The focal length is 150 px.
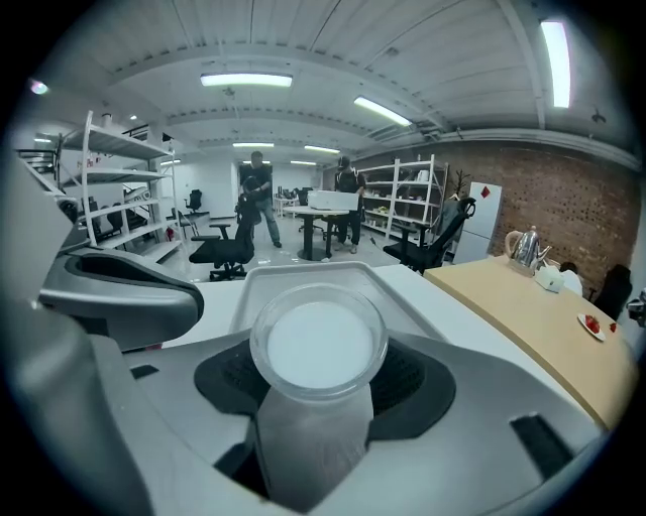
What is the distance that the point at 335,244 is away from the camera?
3.06 metres

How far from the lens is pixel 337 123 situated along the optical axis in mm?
3095

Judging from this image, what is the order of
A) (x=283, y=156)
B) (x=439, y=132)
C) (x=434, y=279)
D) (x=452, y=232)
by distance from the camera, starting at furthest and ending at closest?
(x=283, y=156) > (x=439, y=132) > (x=452, y=232) > (x=434, y=279)

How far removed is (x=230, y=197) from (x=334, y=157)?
4611 millimetres

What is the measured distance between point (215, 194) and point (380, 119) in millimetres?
6113

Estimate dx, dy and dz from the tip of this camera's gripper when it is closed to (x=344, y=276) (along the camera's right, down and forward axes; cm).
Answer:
(5.6, -0.3, 21.9)

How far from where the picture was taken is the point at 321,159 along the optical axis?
5.85m

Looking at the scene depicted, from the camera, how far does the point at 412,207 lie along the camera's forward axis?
134.60 inches

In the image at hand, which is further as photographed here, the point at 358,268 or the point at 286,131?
the point at 286,131

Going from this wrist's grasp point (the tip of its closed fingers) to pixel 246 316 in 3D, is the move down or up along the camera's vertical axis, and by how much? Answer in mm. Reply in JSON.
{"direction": "down", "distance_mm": 42}

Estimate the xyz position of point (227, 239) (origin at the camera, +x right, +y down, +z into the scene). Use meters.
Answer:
(-1.035, -0.157, 1.511)

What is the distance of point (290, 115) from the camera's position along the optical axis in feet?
8.88

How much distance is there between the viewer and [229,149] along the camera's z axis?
4650 millimetres

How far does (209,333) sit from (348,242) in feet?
10.36

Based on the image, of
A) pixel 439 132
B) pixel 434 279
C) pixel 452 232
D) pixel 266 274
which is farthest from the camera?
pixel 439 132

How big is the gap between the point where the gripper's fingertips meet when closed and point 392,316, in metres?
0.17

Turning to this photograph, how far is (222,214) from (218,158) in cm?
222.5

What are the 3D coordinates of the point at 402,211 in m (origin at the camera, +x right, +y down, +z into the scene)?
(2.112, -1.127, 3.685)

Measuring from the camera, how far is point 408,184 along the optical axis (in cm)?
310.2

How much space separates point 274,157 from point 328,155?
2270mm

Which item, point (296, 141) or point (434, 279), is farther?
point (296, 141)

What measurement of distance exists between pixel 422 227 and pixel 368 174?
12.530ft

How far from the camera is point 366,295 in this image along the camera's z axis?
0.27 metres

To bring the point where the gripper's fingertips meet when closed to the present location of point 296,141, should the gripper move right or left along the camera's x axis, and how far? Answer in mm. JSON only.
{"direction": "left", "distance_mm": 877}

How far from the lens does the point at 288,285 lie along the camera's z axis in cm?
29.1

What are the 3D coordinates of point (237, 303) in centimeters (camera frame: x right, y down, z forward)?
(-12.7, 7.5, 20.5)

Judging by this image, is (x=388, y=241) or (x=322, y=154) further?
(x=322, y=154)
